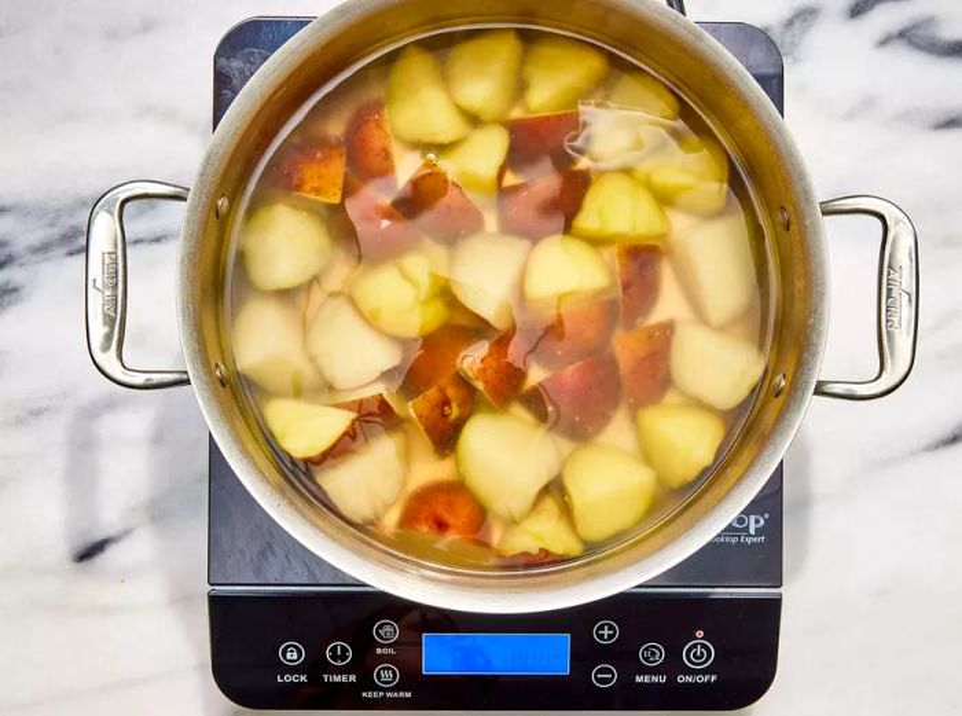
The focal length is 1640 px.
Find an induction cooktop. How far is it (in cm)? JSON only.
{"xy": [461, 650], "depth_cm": 81.3}
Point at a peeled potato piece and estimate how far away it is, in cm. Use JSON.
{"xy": [716, 268], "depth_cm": 77.2}
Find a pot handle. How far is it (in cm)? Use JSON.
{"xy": [114, 283], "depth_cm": 72.7}
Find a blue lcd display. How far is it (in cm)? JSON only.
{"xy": [496, 654], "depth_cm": 81.5}
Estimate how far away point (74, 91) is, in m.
0.86
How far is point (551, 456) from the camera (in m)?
0.77
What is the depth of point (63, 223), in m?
0.87
